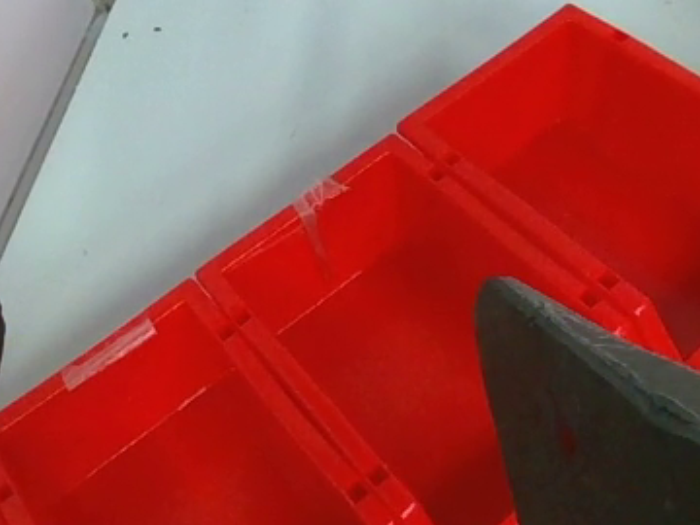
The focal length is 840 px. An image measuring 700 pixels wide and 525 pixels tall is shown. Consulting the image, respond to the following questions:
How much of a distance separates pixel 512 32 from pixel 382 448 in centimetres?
28.6

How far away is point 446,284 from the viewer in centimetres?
44.1

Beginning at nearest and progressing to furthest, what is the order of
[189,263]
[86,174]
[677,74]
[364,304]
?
1. [677,74]
2. [364,304]
3. [189,263]
4. [86,174]

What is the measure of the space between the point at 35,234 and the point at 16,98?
0.429ft

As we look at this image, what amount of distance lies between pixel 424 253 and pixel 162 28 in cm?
28.1

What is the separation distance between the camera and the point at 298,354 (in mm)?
433

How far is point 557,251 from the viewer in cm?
36.0

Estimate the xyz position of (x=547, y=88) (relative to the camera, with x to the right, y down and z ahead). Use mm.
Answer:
(104, -94, 460)

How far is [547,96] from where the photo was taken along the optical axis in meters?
0.46

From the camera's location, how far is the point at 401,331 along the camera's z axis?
436 mm

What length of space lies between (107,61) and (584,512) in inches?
21.25

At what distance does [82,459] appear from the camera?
39.4cm

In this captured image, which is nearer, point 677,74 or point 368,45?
point 677,74

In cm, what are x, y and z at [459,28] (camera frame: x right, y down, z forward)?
(7.1, -15.5, 55.3)

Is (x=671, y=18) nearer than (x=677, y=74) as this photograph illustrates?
No

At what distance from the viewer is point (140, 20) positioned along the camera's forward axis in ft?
1.96

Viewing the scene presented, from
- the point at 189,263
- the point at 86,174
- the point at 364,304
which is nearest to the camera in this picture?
the point at 364,304

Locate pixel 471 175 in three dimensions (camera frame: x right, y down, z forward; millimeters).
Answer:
(53, -40, 385)

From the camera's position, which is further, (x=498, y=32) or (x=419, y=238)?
(x=498, y=32)

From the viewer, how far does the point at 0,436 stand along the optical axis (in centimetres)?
34.1

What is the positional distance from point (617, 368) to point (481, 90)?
1.096ft

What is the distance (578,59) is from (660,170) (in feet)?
0.23

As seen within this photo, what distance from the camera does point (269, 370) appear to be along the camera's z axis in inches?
13.70
